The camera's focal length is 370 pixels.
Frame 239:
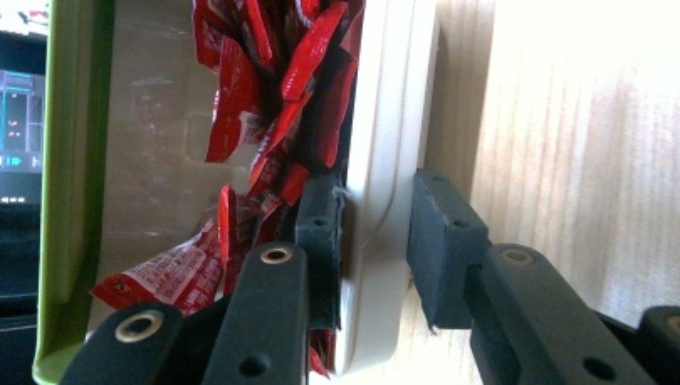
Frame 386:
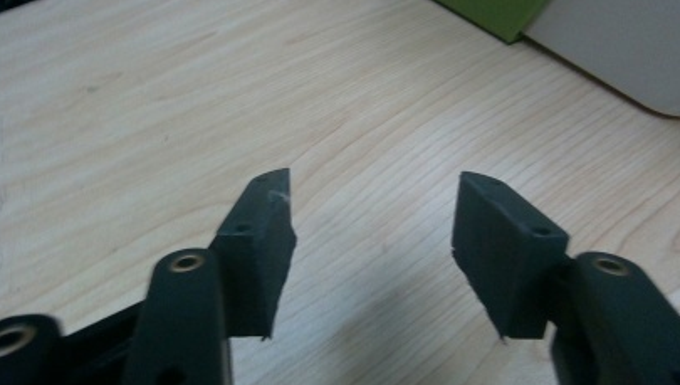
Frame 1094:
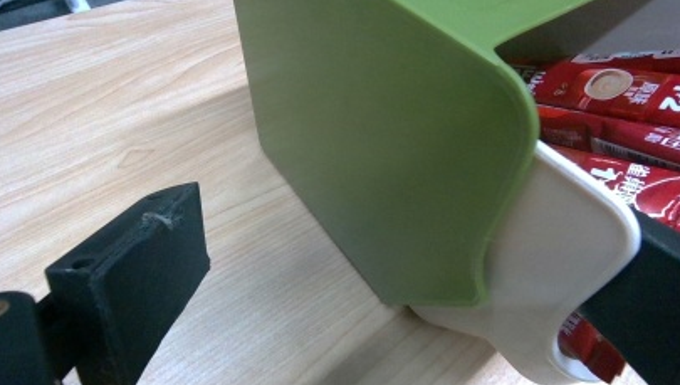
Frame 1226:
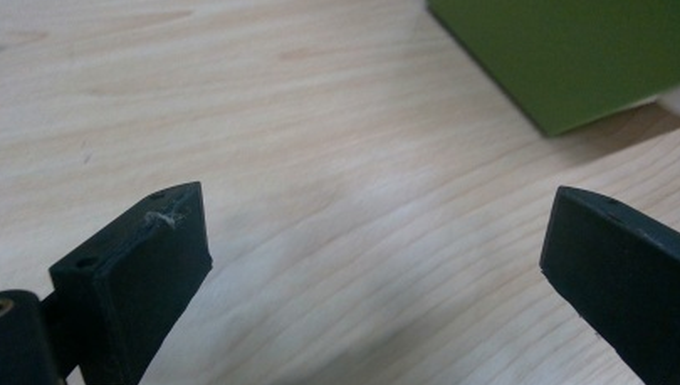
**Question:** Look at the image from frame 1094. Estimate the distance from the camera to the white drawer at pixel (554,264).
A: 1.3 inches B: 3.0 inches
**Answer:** B

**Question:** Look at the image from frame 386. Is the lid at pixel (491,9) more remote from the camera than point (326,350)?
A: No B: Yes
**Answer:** B

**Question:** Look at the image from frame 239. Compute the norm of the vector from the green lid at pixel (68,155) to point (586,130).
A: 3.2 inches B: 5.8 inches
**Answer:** B

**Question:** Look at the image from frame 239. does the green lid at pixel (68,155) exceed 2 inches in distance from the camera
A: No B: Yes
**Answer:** B

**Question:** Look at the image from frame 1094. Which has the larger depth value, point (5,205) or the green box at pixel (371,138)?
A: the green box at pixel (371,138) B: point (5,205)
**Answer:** B

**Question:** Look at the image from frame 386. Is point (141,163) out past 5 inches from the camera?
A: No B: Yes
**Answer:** B

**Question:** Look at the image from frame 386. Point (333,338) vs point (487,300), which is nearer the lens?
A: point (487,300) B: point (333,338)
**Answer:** A

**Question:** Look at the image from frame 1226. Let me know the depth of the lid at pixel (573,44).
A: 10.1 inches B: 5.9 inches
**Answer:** B

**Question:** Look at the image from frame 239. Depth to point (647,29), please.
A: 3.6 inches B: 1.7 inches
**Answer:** A

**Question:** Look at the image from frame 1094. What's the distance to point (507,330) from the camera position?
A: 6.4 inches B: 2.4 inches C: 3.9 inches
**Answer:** C

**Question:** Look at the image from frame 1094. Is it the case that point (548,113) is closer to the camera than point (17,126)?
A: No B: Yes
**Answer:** B

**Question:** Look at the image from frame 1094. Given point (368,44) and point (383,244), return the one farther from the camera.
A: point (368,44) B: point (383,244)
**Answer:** B

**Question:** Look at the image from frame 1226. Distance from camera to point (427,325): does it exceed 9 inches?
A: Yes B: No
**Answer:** B

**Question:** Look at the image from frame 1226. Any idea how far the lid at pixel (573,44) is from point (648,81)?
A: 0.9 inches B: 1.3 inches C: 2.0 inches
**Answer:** B

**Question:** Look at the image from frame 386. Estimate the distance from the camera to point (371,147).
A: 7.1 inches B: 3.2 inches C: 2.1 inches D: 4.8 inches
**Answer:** A

